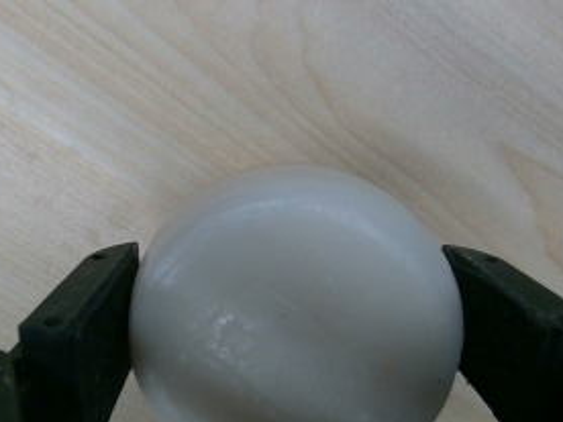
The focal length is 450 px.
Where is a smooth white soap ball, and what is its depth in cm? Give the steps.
Pixel: (296, 331)
Edges: (131, 327), (462, 327)
Span in pixels = 462 - 131 = 331 px
Actual span ~ 5.8 cm
Distance = focal length * actual span / span in pixels = 450 * 5.8 / 331 = 7.9 cm
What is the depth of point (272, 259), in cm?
7.1
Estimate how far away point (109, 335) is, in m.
0.08
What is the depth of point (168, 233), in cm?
7.6
